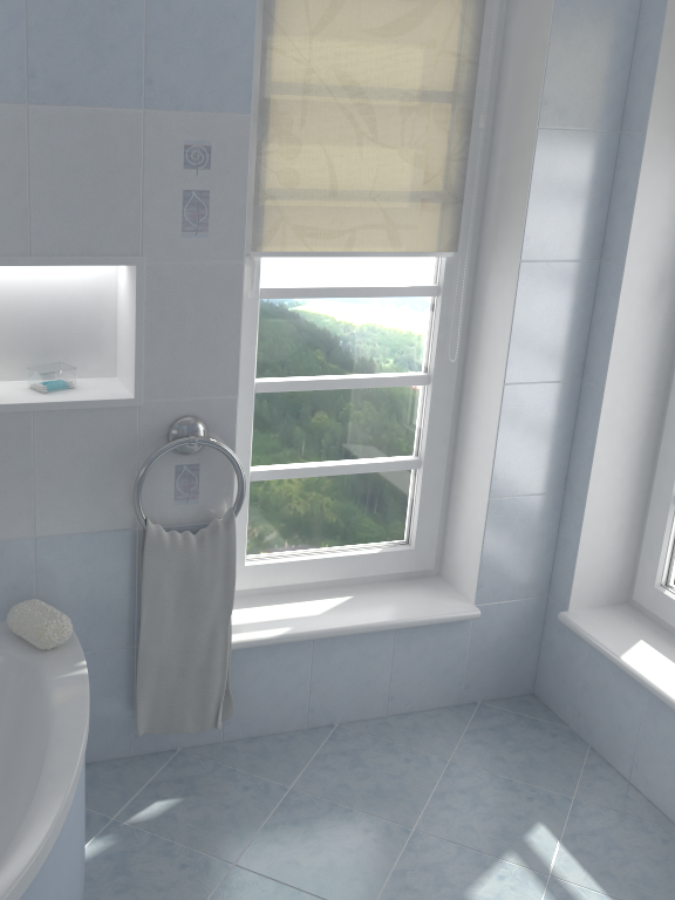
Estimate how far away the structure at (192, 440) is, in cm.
257.9
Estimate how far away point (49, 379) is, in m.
2.499
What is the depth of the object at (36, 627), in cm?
248.6
